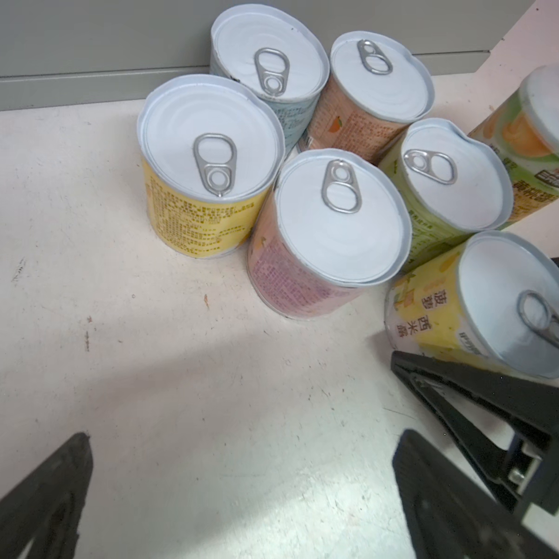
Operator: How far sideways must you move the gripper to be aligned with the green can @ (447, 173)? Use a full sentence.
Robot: The lateral shift required before the jaws line up with the green can @ (447, 173) is 4.9 inches to the right.
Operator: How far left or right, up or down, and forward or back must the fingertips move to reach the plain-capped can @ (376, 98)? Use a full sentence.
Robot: To land the fingertips on the plain-capped can @ (376, 98), translate the gripper 3.4 inches to the right, 3.6 inches up and 6.3 inches forward.
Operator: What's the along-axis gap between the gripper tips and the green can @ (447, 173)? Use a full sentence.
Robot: Only counting the approach direction, the green can @ (447, 173) is forward of the fingertip plane by 5.1 inches.
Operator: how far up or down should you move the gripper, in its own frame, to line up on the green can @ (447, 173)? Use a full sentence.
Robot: For the arm to point straight at the green can @ (447, 173), its up/down shift in gripper coordinates is 2.1 inches up.
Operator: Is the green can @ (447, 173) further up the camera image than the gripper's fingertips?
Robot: Yes.
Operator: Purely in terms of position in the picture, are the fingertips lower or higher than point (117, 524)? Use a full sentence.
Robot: In the picture, the fingertips appear higher than point (117, 524).
